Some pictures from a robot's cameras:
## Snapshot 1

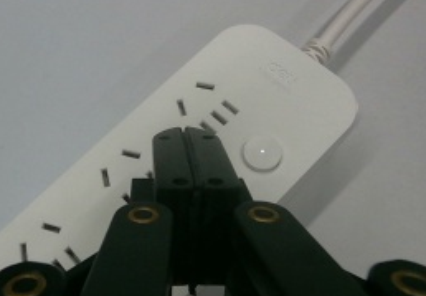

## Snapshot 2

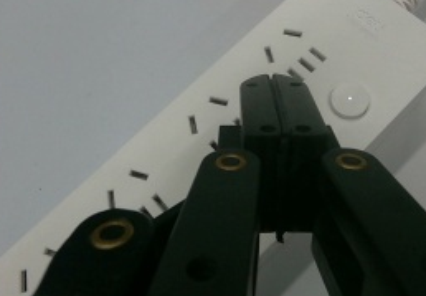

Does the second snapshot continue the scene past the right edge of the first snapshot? No.
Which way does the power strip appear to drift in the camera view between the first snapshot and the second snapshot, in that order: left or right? Right.
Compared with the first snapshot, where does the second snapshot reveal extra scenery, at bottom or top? Bottom.
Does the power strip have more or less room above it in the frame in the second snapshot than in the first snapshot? Less.
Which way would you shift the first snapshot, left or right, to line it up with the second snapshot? Right.
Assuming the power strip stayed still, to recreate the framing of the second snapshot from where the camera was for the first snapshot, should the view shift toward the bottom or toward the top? Toward the bottom.
